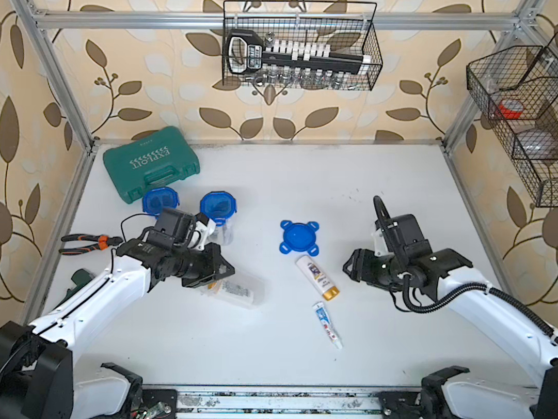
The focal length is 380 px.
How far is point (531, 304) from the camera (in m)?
0.917
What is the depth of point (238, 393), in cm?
78.7
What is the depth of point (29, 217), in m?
0.966
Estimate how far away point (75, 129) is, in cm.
122.0
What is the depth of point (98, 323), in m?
0.500
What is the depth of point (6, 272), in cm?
87.5
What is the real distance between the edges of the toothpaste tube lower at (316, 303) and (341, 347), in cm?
10.6
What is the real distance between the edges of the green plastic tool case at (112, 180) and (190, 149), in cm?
24.8
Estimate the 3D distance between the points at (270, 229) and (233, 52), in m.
0.463
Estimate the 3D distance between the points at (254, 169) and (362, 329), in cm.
57.1
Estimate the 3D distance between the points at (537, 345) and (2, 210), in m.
1.006
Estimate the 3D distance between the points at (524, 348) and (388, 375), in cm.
41.0
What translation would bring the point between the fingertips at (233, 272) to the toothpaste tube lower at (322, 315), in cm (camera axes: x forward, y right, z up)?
4.8, 20.5, -11.0
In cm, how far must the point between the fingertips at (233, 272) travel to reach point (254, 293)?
10.8
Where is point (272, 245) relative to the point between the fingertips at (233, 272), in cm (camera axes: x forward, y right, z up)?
16.6, 9.7, 3.1
